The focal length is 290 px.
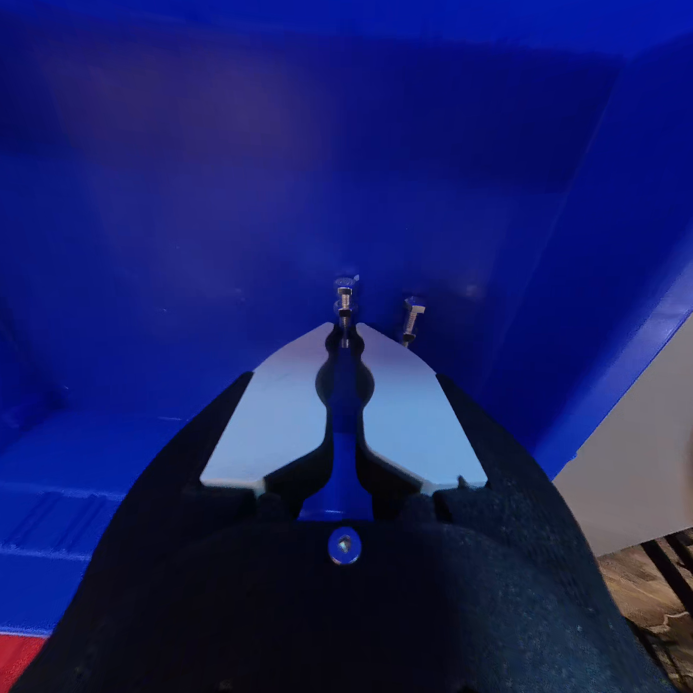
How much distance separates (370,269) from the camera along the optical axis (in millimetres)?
130

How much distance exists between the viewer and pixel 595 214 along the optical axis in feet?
0.325

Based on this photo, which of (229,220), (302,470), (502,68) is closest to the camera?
(302,470)

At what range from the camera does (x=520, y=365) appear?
13.3cm

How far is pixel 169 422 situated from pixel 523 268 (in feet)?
0.722

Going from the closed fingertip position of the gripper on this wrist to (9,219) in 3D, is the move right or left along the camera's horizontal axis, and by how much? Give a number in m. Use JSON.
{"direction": "left", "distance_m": 0.144}

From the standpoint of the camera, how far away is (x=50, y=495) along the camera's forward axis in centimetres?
15.2

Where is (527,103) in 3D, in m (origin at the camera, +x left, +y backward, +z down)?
(-0.060, -0.095, -0.080)

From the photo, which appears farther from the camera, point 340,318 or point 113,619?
point 340,318

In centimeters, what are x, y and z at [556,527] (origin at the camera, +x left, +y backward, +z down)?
(-4.1, -5.6, 3.5)

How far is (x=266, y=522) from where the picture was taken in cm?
5.6

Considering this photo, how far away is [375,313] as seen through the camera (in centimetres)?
14.1

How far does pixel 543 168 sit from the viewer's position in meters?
0.105

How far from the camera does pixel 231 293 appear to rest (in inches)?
5.49

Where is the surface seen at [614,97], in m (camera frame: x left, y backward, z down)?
(-0.086, -0.093, -0.079)

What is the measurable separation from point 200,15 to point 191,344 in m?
0.127

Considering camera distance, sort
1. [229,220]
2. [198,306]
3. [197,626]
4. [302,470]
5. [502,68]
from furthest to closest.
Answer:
[198,306] → [229,220] → [502,68] → [302,470] → [197,626]

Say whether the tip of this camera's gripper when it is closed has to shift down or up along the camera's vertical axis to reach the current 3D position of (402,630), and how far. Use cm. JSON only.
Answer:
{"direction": "down", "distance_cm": 4.9}

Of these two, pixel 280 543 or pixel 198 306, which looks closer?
pixel 280 543

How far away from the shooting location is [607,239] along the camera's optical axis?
0.094m

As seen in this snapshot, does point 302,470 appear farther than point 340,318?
No

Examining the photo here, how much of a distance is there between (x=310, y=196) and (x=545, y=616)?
0.129m

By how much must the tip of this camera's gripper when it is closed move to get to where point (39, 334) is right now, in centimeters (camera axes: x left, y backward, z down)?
(16.6, -1.3, 0.2)

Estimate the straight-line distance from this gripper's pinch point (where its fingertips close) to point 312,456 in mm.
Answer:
83

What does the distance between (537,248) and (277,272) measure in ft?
0.366

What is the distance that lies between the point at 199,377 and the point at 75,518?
8.7cm
